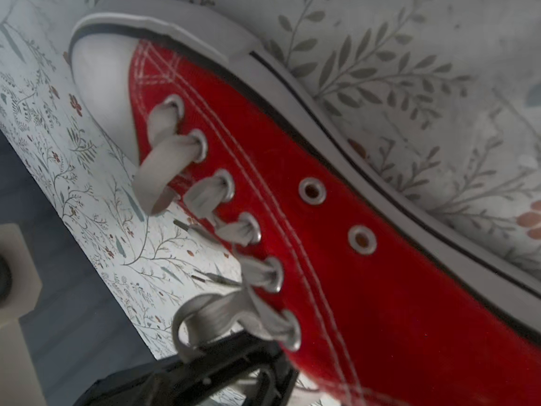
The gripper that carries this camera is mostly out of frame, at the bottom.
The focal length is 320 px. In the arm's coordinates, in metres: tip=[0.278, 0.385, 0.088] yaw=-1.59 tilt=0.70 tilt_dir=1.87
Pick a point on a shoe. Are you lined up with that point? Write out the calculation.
Shoe: pixel (322, 218)
Going straight down, the gripper lands at: (369, 244)
Error right in the picture ≈ -0.003 m
Error up in the picture ≈ 0.041 m
Picture right, in the arm's axes = (cos(yaw), sin(yaw)) = (cos(-1.59), sin(-1.59)) = (-0.019, -1.000)
Picture up, in the arm's axes = (-sin(yaw), cos(yaw)) = (1.000, -0.019)
Move = error right · picture right + error up · picture up = -0.003 · (-0.019, -1.000) + 0.041 · (1.000, -0.019) = (0.041, 0.002) m
Goal = tip + move = (0.278, 0.385) + (0.041, 0.002) = (0.319, 0.387) m
Distance to move = √(0.041² + 0.002²) = 0.041 m
Lined up (within 0.02 m)? 0.041 ≥ 0.02, so no
